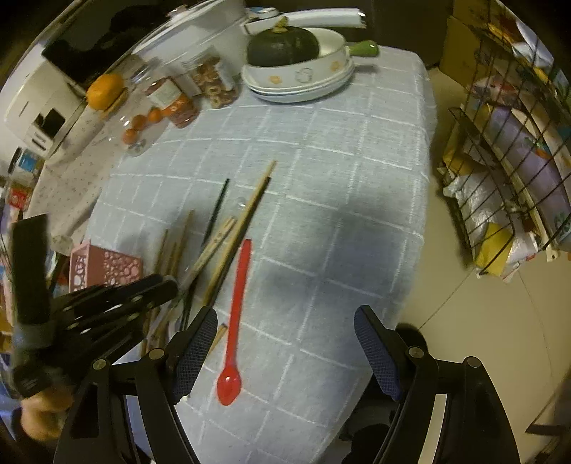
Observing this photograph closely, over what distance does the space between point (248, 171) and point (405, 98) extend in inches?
9.89

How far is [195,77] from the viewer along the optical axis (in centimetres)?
24.3

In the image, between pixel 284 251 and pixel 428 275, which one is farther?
pixel 428 275

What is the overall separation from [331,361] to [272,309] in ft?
0.257

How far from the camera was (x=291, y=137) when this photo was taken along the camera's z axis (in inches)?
10.00

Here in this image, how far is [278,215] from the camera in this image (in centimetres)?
23.5

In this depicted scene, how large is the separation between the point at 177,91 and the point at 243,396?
442 millimetres

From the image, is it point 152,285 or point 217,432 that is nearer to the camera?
point 152,285

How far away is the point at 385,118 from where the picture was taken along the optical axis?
0.225 meters

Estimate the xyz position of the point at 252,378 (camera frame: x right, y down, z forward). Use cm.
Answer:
(-3.6, 13.4, 20.3)

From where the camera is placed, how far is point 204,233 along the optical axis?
0.255 m

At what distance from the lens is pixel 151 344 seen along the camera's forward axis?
0.240 meters

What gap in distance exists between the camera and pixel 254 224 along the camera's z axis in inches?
9.45

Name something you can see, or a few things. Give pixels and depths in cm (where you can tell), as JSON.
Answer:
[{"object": "red spoon", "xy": [237, 314], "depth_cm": 22.1}, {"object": "desk stand jars", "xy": [214, 85], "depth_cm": 26.3}, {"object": "orange", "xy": [105, 91]}, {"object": "holder", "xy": [103, 267], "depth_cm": 20.2}, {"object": "dark squash", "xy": [282, 46]}]

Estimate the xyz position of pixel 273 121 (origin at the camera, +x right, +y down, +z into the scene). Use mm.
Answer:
(-19, -180, 268)

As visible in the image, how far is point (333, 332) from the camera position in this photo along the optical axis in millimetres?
195

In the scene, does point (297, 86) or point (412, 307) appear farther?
point (412, 307)

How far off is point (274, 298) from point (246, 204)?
0.366 feet
